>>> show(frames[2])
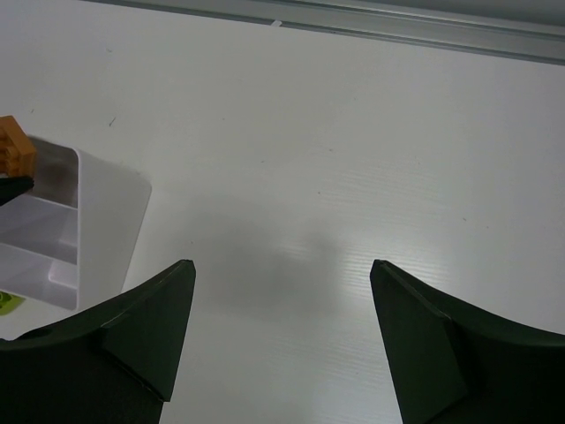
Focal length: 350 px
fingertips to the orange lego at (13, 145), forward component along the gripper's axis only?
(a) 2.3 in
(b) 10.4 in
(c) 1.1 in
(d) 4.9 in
d

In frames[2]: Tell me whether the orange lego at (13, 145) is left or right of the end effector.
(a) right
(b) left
b

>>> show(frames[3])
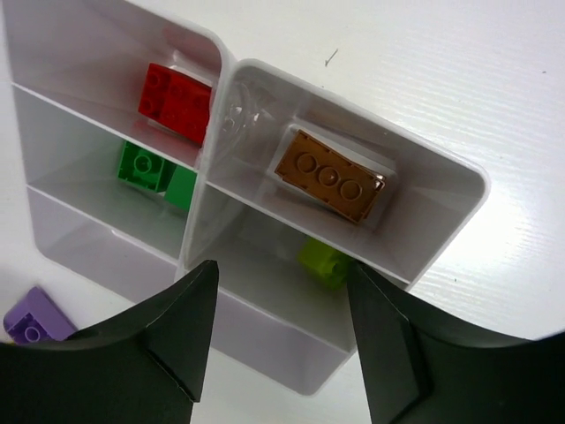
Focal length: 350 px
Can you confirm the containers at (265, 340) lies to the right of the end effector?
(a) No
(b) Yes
a

